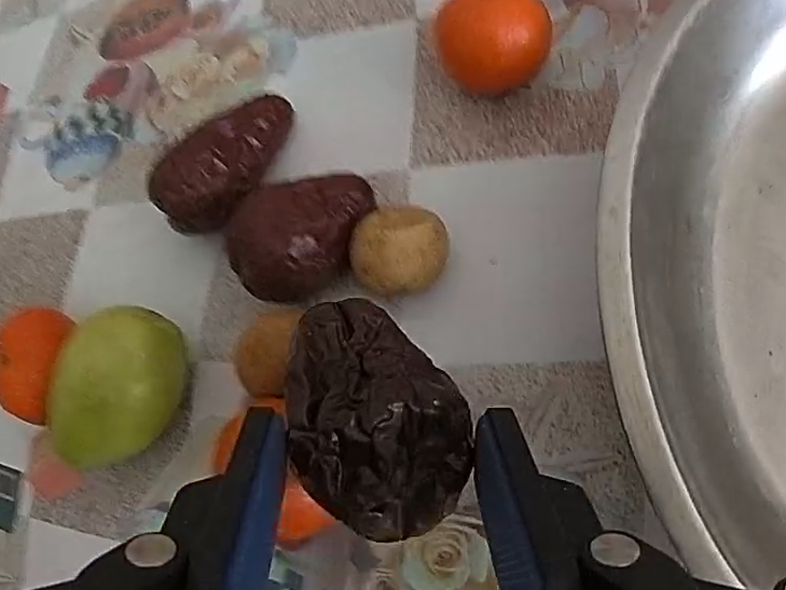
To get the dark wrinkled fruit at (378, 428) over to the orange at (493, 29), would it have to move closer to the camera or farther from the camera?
farther
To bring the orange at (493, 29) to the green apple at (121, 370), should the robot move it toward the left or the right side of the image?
left
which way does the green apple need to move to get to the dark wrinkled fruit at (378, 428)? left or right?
right
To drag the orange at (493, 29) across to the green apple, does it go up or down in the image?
down
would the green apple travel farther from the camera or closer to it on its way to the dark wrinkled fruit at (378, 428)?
closer
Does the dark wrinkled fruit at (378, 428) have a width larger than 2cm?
yes
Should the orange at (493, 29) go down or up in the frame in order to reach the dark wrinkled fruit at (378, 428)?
down
